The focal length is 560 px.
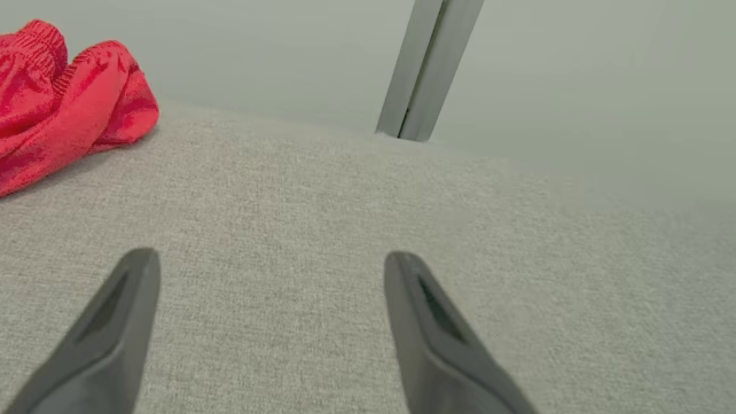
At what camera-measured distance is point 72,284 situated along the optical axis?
0.702ft

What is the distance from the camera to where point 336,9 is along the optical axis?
0.677m

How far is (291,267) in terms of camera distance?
26.3 cm

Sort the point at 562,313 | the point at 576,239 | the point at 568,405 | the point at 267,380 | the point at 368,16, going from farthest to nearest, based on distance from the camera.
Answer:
the point at 368,16
the point at 576,239
the point at 562,313
the point at 568,405
the point at 267,380

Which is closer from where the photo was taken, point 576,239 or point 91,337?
point 91,337

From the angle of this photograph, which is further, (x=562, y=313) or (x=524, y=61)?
(x=524, y=61)

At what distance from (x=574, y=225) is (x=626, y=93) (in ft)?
1.562

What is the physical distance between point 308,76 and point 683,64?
460mm

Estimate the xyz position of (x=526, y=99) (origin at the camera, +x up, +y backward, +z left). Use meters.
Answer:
(0.138, -0.773, -0.199)

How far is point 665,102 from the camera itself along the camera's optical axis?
798 mm

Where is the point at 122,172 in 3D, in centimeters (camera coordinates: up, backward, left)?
(2.0, -29.3, 13.5)

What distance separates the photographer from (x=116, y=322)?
0.249ft

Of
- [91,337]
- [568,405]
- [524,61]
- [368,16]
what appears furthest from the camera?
[524,61]

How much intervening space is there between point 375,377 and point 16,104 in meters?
0.225

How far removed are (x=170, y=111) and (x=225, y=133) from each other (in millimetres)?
48

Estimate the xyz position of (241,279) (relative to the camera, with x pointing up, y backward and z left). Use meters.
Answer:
(-0.032, -0.246, 0.056)

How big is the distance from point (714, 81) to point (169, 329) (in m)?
0.798

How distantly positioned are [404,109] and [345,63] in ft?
0.337

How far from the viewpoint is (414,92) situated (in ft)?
2.497

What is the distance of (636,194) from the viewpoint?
46.0 centimetres

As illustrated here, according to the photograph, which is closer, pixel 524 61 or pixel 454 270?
pixel 454 270

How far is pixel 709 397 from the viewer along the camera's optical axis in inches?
10.66

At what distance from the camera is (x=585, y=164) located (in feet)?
2.748
